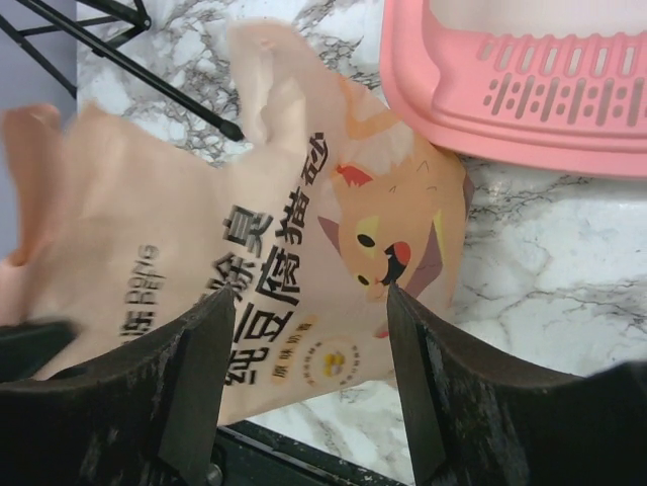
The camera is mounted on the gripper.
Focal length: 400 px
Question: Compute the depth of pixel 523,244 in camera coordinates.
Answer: about 313 millimetres

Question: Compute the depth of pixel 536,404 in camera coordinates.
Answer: about 45 millimetres

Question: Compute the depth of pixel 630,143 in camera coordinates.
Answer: about 200 millimetres

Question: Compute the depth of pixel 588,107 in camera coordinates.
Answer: about 208 millimetres

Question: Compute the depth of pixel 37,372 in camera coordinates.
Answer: about 168 millimetres

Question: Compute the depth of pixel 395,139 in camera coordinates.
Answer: about 233 millimetres

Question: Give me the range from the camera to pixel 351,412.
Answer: about 400 millimetres

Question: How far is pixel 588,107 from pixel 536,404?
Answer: about 219 millimetres

